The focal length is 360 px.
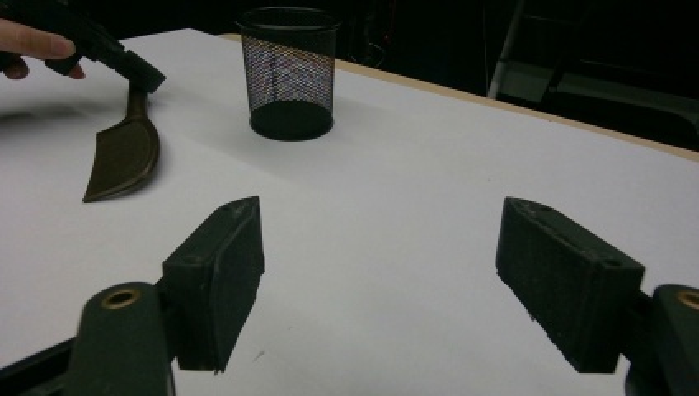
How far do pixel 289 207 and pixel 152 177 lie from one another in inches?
4.37

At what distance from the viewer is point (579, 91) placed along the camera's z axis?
1383 mm

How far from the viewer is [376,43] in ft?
6.426

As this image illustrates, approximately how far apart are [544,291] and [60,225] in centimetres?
27.0

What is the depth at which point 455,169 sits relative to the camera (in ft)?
1.017

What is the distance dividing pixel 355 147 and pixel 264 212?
0.117m

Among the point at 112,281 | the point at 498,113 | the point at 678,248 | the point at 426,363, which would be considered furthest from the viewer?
the point at 498,113

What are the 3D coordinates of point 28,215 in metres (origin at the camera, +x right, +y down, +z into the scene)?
(-0.207, 0.011, 0.231)

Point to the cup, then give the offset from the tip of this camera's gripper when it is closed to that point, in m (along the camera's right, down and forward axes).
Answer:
[290, 75], offset (-0.056, -0.110, 0.182)

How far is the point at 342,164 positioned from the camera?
0.306 metres

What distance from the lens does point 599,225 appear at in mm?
260

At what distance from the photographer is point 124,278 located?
19.6 cm

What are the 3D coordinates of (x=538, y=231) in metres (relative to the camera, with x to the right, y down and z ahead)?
(0.045, 0.008, 0.083)

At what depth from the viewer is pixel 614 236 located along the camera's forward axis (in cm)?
25.1

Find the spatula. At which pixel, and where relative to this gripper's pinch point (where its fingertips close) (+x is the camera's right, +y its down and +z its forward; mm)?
(124, 152), offset (-186, -45, 169)

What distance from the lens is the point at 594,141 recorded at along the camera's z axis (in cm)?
37.0

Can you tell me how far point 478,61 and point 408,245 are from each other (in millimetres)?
1758

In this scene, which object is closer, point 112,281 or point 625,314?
point 625,314

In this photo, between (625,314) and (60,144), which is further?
(60,144)
